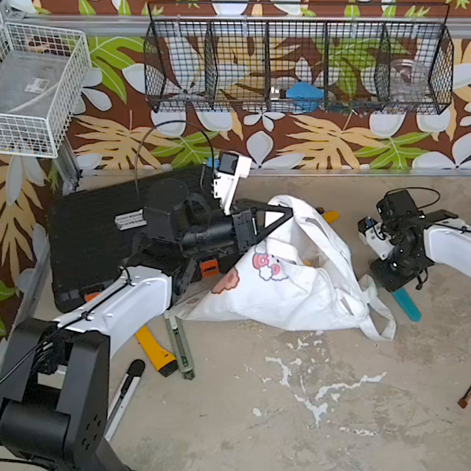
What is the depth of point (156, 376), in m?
0.904
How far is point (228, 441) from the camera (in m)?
0.841
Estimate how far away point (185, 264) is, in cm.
70.3
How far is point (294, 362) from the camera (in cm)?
93.0
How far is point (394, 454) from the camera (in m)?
0.832
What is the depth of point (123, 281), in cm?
62.3
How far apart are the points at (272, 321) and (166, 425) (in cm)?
26.5
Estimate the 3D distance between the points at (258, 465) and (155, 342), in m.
0.292
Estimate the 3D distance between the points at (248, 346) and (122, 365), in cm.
23.6
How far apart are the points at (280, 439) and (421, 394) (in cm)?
26.4
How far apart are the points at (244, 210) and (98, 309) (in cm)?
25.5
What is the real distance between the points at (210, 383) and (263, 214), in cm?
35.4
